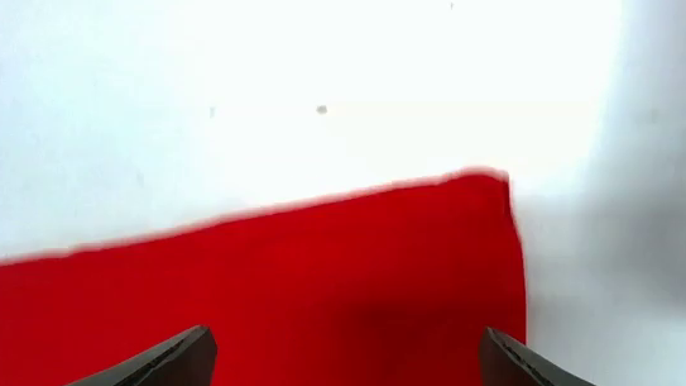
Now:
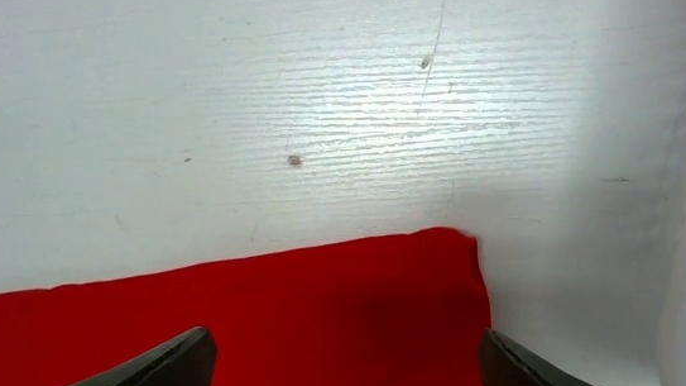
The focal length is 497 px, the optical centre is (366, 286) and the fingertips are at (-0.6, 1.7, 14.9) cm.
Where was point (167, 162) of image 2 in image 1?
[188, 113]
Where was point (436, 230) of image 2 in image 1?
[465, 175]
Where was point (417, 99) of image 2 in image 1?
[441, 33]
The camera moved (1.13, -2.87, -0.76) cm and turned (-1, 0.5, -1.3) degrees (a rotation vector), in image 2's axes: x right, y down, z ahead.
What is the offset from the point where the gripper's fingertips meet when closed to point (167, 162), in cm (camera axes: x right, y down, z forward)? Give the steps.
Match in image 1: (188, 113)
Lens distortion: small
Corrected for the turn = (188, 113) rotated by (1, -0.5, 1.3) degrees = (186, 99)
Shift in y = 99 - 162 = -63 px
Pixels from centre = 99 - 286 = -187 px
Depth = (focal length * move down - pixels from centre * move ahead) / shift = (497 * (-2.87) - (-187) * (-0.76)) / (-63) = (-1426.39 - 142.12) / (-63) = -1568.51 / (-63) = 24.9 cm
Right of the camera = (x - centre x) * depth / focal length = (167 - 366) * 24.9 / 497 = -10.0 cm
Down from the camera = (y - centre y) * depth / focal length = (162 - 286) * 24.9 / 497 = -6.2 cm
Offset = (right, down, depth) - fingertips = (-10.0, -6.2, 24.9) - (-0.6, 1.7, 14.9) = (-9.4, -7.9, 10.0) cm
Is that point where the fingertips would close? no
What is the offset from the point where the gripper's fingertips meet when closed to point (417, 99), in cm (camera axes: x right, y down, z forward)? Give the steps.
Match in image 1: (441, 33)
Lens distortion: small
Corrected for the turn = (441, 33) rotated by (1, -0.5, 1.3) degrees = (443, 24)
Shift in y = 24 - 99 = -75 px
Pixels from centre = 24 - 286 = -262 px
Depth = (focal length * move down - pixels from centre * move ahead) / shift = (497 * (-2.87) - (-262) * (-0.76)) / (-75) = (-1426.39 - 199.12) / (-75) = -1625.51 / (-75) = 21.7 cm
Right of the camera = (x - centre x) * depth / focal length = (417 - 366) * 21.7 / 497 = 2.2 cm
Down from the camera = (y - centre y) * depth / focal length = (99 - 286) * 21.7 / 497 = -8.2 cm
Offset = (right, down, depth) - fingertips = (2.2, -8.2, 21.7) - (-0.6, 1.7, 14.9) = (2.8, -9.9, 6.8) cm
Is that point where the fingertips would close? no
